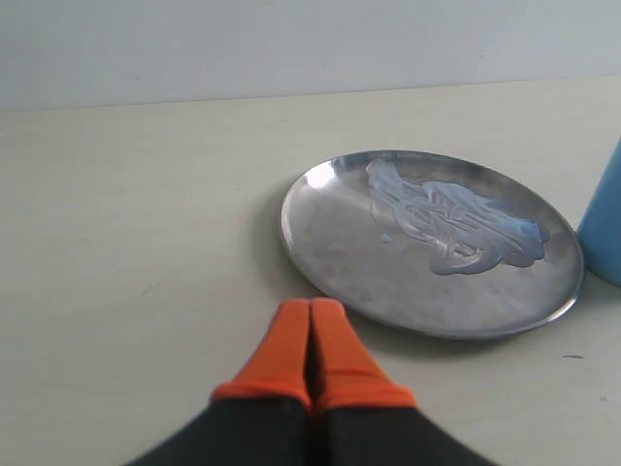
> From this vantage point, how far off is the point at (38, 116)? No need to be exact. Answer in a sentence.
I'd say 59 centimeters.
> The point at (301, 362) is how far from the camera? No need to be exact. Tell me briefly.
Roughly 9 centimeters.
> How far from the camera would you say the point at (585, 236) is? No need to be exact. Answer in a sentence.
The point at (585, 236) sits about 40 centimeters away.
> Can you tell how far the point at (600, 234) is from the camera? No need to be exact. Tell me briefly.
Estimated at 38 centimeters.
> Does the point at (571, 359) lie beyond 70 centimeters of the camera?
no
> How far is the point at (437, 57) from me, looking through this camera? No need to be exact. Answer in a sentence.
That's 71 centimeters.
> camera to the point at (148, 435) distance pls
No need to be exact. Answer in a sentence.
I'd say 27 centimeters.
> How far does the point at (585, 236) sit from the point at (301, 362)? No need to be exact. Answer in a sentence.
It's about 39 centimeters.
